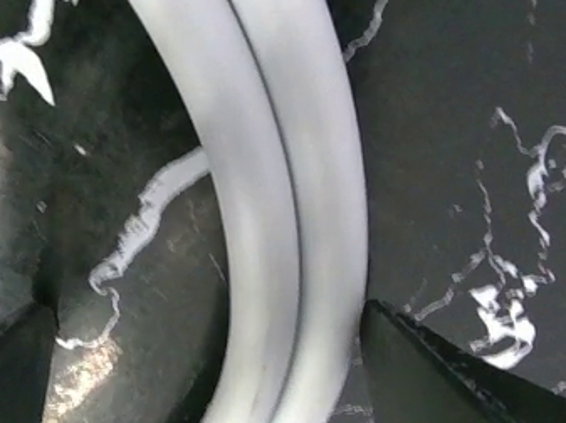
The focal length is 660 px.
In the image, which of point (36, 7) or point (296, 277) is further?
point (296, 277)

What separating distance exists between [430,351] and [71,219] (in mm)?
77

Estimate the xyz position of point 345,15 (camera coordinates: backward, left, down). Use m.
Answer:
(-0.118, -0.011, -0.035)

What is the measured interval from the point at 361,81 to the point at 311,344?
0.059 metres

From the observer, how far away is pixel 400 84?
129 millimetres

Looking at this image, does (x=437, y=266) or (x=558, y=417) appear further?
(x=437, y=266)

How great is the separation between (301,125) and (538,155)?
5.7 centimetres

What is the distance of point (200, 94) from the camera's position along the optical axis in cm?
11.1

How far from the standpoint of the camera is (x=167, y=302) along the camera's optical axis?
15.4 cm

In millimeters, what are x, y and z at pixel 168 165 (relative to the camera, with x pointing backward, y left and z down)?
(-131, 23, -9)

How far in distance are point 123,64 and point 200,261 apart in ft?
0.164

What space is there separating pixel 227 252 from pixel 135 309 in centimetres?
3.4

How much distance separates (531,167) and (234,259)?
0.066 meters

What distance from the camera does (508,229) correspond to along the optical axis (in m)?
0.156

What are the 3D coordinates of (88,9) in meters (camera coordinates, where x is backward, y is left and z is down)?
(-0.110, 0.034, -0.035)

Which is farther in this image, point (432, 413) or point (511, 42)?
point (511, 42)

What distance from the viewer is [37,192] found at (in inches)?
5.13

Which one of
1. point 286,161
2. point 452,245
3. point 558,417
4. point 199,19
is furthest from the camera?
point 452,245

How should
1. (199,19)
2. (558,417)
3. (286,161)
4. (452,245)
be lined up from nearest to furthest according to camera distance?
1. (558,417)
2. (199,19)
3. (286,161)
4. (452,245)

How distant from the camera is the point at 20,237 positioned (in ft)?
0.448

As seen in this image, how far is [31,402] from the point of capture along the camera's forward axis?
10.9 centimetres

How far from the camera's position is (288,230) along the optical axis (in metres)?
0.129

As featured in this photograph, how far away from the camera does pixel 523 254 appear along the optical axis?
16.1 cm
